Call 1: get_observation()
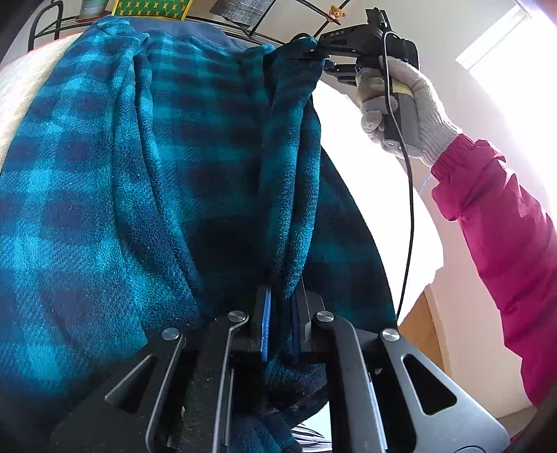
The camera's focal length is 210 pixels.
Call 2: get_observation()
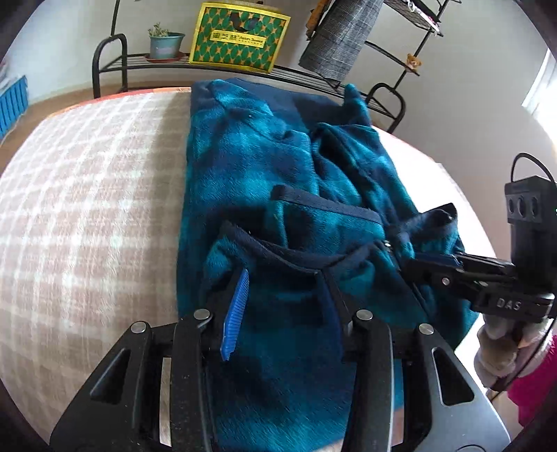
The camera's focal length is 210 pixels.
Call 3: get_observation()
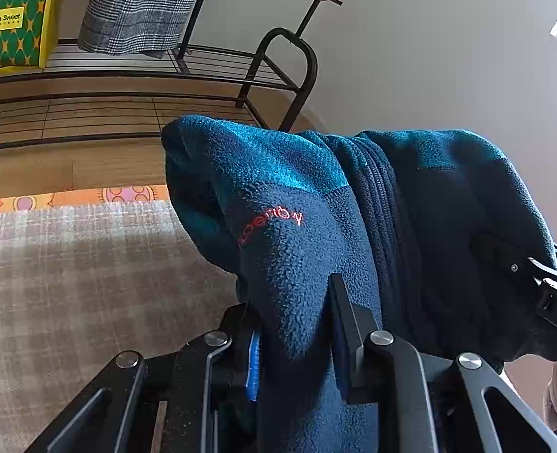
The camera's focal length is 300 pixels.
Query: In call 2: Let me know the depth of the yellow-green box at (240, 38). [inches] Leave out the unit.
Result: 22.1
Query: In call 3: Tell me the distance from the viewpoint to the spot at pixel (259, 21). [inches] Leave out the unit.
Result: 38.6
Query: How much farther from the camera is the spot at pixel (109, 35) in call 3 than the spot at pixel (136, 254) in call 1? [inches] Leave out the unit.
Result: 10.9
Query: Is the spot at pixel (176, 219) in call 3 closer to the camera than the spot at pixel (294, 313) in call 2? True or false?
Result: false
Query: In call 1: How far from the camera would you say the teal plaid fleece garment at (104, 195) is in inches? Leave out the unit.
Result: 3.8
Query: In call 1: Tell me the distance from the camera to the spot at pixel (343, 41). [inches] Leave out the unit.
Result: 7.5
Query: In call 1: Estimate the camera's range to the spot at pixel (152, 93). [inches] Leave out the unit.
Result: 6.0
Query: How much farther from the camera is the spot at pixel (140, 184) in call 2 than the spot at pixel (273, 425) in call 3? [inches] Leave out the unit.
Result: 4.3
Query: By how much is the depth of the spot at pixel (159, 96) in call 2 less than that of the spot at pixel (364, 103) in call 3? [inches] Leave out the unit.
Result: 30.3
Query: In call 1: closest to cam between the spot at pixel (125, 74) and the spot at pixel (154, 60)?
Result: spot at pixel (125, 74)
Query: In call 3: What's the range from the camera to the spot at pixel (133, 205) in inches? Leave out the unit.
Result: 10.2
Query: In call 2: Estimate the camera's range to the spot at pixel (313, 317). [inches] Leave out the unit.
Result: 5.1
